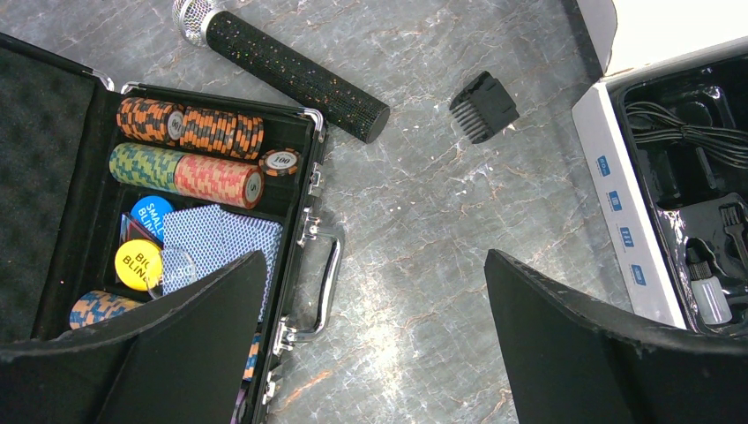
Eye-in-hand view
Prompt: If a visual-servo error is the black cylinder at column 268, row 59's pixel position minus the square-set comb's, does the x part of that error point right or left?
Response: left

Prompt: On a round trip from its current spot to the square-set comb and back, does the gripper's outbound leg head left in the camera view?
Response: no

